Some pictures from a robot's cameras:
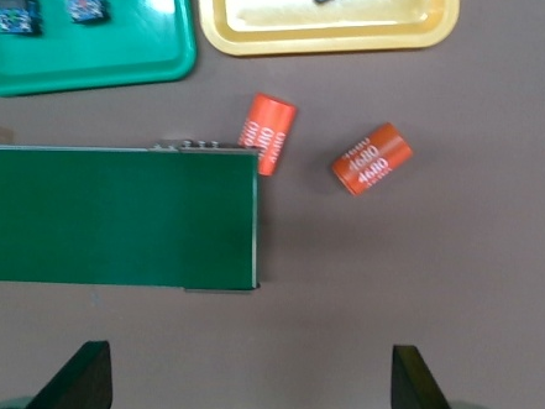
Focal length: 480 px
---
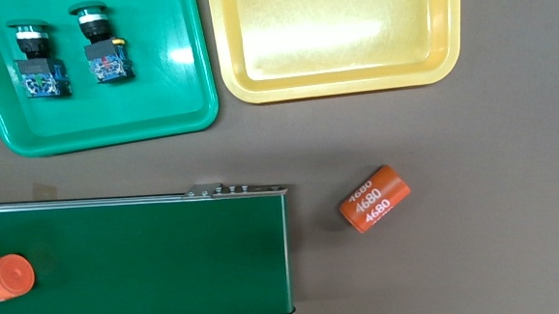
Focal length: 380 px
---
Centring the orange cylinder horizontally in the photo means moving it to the left.
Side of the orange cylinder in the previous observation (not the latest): right.
